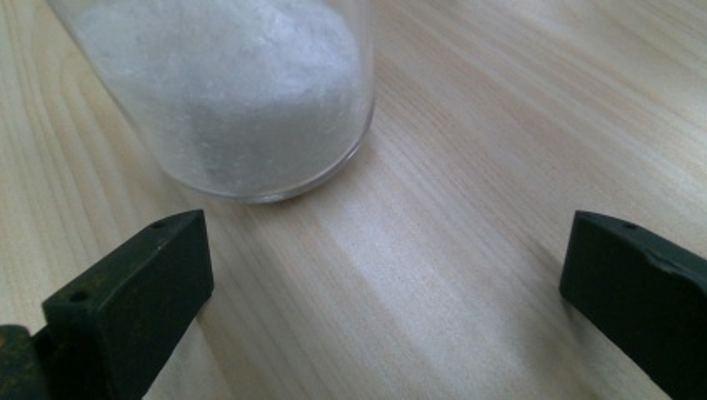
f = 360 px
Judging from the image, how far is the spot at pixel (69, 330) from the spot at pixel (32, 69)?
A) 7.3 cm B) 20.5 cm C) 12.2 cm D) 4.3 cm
B
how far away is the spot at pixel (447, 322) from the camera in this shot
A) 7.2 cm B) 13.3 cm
B
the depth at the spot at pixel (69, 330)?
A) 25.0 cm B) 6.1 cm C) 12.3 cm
B
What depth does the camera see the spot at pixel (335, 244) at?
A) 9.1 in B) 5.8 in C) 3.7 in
B
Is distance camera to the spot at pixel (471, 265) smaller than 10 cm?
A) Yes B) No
B
